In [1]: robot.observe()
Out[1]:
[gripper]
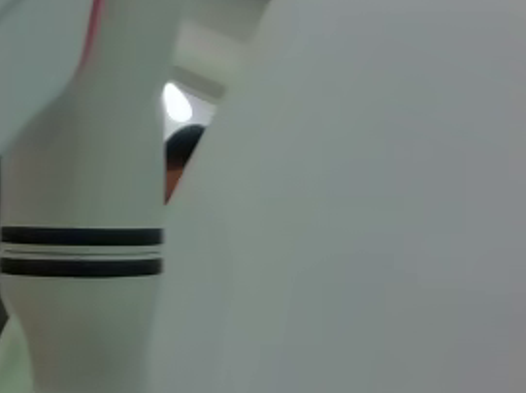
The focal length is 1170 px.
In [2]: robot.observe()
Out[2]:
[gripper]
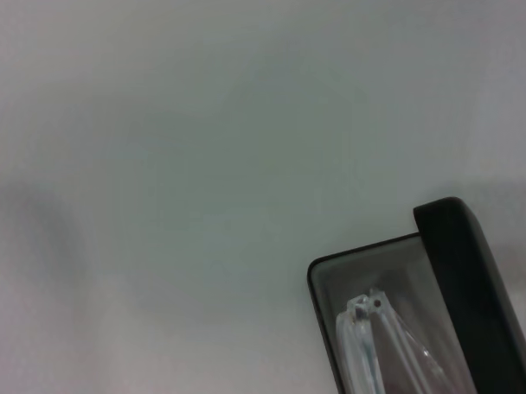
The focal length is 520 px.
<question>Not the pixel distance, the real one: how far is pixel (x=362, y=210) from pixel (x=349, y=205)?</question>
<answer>roughly 0.007 m</answer>
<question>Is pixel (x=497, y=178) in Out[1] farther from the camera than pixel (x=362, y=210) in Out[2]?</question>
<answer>yes</answer>
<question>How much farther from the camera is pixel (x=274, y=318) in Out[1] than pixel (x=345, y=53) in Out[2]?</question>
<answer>0.483 m</answer>
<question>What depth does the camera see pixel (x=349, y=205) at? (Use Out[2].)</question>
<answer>roughly 0.277 m</answer>
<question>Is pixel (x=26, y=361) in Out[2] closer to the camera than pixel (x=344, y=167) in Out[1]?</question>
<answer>yes</answer>
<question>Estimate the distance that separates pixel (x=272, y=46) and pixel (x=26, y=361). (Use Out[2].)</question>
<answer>roughly 0.214 m</answer>
